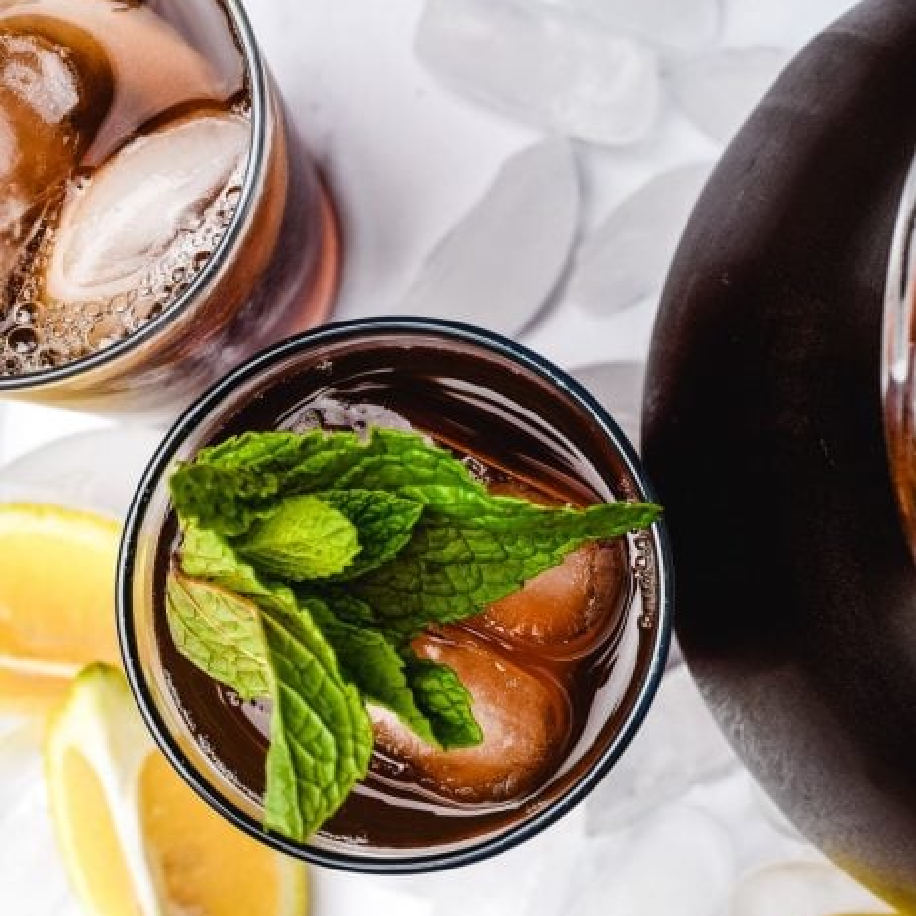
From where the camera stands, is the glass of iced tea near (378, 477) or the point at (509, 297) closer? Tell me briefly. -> Looks like the glass of iced tea near (378, 477).
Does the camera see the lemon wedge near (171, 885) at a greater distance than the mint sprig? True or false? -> true
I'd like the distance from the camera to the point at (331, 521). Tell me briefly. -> Its depth is about 39.9 cm.
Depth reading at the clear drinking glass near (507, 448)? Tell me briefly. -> The depth is 44.4 cm.
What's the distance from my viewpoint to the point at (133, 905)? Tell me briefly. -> Close to 49.8 cm.
